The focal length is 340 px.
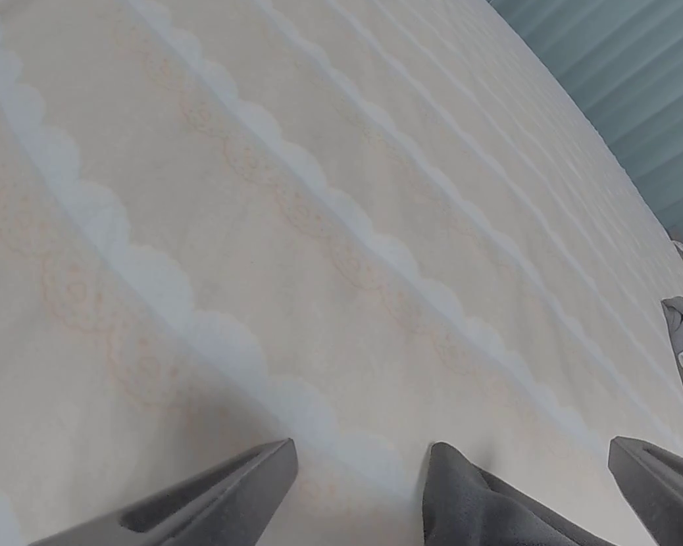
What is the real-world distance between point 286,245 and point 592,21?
4.899ft

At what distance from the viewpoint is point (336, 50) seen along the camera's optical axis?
0.204 metres

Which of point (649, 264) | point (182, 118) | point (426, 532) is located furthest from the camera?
point (649, 264)

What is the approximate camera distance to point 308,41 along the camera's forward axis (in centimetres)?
19.4

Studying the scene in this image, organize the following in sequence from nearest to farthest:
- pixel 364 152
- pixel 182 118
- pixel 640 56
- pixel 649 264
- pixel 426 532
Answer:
pixel 426 532 < pixel 182 118 < pixel 364 152 < pixel 649 264 < pixel 640 56

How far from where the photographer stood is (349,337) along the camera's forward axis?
12.2cm

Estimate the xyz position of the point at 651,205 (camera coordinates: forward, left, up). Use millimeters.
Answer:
(1105, -1359, 328)

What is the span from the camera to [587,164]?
48.1 cm

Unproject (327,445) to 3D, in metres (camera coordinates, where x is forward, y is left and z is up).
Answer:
(0.101, 0.006, -0.052)

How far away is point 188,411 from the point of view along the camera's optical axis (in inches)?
3.50

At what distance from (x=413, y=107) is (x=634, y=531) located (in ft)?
1.106

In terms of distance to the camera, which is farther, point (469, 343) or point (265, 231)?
point (469, 343)

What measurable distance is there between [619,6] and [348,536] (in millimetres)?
1585

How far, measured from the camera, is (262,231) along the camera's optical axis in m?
0.125

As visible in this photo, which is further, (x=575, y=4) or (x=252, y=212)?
(x=575, y=4)

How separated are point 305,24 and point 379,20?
104 mm

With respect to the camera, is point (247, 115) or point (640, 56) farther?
point (640, 56)

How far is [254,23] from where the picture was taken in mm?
176

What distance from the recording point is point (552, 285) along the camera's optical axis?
0.210 metres

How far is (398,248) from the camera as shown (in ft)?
0.504

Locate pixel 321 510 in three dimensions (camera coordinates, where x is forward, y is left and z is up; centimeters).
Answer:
(9.0, 1.0, -6.9)

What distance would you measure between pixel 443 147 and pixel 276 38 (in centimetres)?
12.4

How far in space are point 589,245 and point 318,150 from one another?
296 mm
